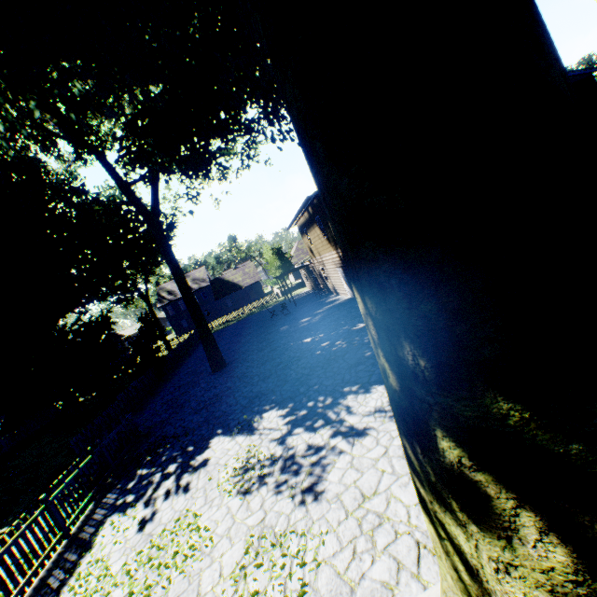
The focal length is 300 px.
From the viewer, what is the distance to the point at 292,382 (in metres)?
10.7

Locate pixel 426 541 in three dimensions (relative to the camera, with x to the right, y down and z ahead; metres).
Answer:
(1.63, 3.09, 3.79)

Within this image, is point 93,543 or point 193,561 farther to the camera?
point 93,543

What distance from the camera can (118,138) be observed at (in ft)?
31.7

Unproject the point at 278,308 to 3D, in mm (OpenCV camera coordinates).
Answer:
(-2215, 1082, 32969)

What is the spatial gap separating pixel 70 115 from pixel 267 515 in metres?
11.1

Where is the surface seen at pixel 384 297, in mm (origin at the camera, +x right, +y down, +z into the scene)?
(574, -9, 1985)

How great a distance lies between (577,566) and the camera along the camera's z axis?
5.07 feet

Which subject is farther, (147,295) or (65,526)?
(147,295)

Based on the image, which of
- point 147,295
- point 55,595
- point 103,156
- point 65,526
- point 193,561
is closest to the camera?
point 193,561

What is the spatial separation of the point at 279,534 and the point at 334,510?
98cm

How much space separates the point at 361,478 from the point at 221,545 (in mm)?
2671

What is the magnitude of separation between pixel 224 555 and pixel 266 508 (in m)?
0.93

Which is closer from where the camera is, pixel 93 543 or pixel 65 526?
pixel 93 543

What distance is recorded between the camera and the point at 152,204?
16.9m

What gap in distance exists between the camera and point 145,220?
665 inches

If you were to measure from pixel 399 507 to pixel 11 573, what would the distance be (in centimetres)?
777

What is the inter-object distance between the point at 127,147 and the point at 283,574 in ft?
37.9

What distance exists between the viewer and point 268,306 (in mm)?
39594

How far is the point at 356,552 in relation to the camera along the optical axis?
404 cm

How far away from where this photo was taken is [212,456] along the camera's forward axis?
26.9ft

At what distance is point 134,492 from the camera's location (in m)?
8.20

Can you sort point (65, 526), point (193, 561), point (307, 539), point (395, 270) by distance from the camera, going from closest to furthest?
point (395, 270)
point (307, 539)
point (193, 561)
point (65, 526)
